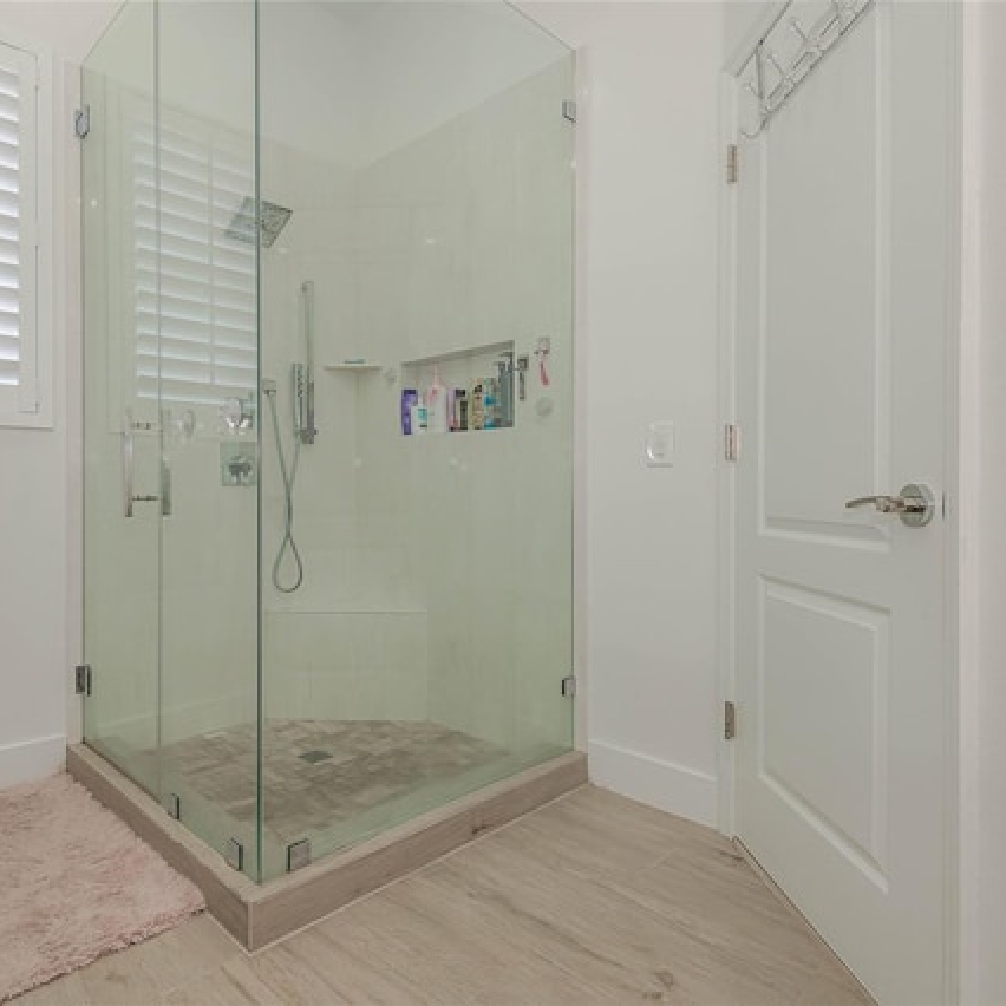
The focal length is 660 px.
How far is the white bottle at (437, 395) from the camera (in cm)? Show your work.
Edges: (436, 365), (438, 433)
Actual size: about 25.1 cm
Size in pixels = sqrt((438 - 436)^2 + (433 - 365)^2) = 68 px
Depth = focal length * actual size / size in pixels = 660 * 25.1 / 68 = 243.6 cm
